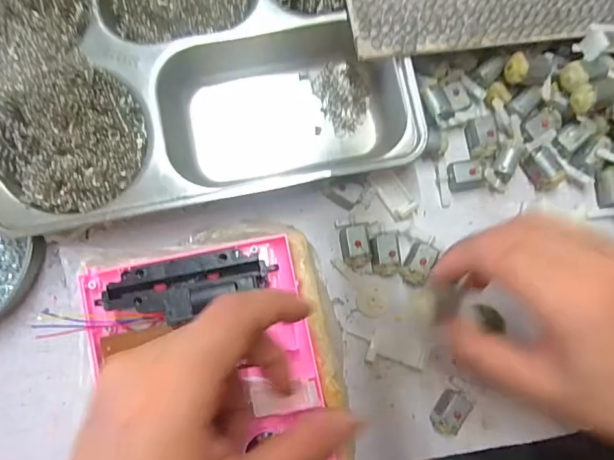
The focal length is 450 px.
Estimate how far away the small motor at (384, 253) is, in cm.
31.5
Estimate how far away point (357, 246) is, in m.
0.308
